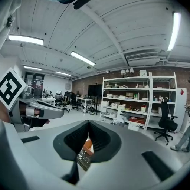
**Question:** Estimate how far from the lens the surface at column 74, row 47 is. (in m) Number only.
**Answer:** 1.56

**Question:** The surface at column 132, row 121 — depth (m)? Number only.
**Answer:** 1.70

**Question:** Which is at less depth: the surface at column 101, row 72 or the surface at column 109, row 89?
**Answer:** surface at column 109, row 89

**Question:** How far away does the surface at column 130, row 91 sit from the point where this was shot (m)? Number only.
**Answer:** 2.19

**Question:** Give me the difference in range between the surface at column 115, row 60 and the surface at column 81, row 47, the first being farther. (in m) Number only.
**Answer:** 0.69

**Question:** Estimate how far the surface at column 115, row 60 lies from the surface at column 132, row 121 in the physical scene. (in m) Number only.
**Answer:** 2.54

